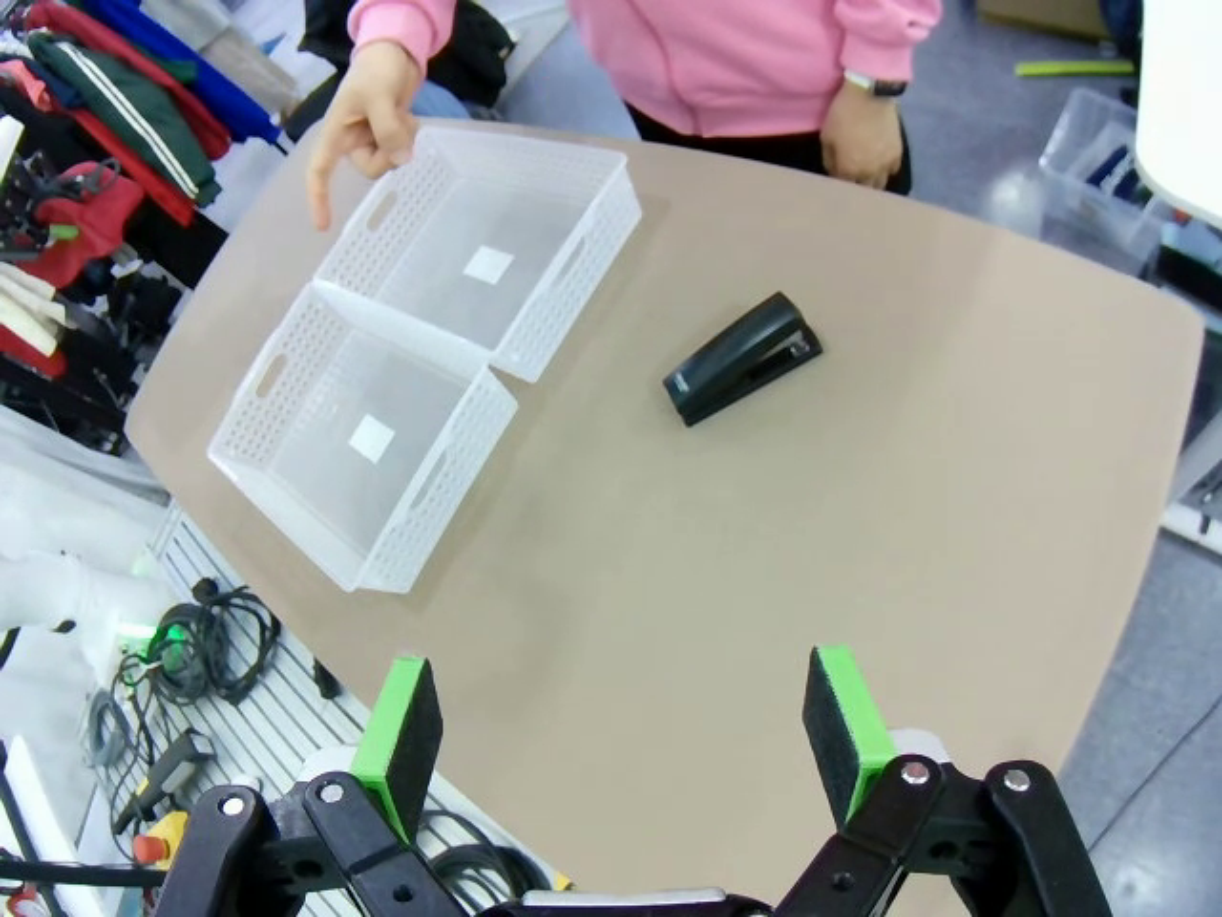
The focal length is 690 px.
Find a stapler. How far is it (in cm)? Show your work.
Pixel: (743, 356)
Edge pixels: (673, 403), (805, 319)
Span in the image = √((805 - 673)² + (403 - 319)²) = 156 px
Actual span ≈ 11.3 cm
Distance = focal length · actual span / span in the image = 690 · 11.3 / 156 = 50.0 cm
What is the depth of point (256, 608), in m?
0.820
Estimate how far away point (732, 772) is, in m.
0.429
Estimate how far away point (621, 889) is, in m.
0.425
